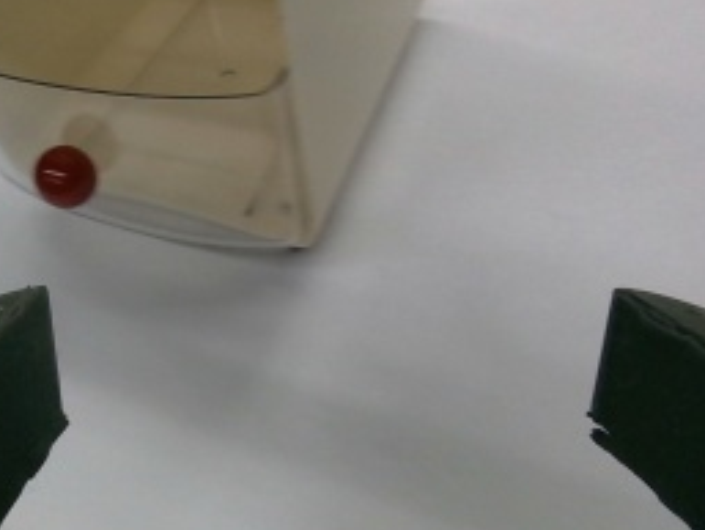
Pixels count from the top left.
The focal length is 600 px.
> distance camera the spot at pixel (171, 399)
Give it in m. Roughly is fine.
0.18 m.
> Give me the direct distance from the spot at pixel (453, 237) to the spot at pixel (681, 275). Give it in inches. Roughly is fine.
3 in.
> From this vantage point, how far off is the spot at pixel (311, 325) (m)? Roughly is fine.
0.19 m.
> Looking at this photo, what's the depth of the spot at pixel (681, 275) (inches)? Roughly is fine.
8 in.
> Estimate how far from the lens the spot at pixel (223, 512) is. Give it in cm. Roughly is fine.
16 cm.
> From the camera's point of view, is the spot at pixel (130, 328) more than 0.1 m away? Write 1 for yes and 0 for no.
1
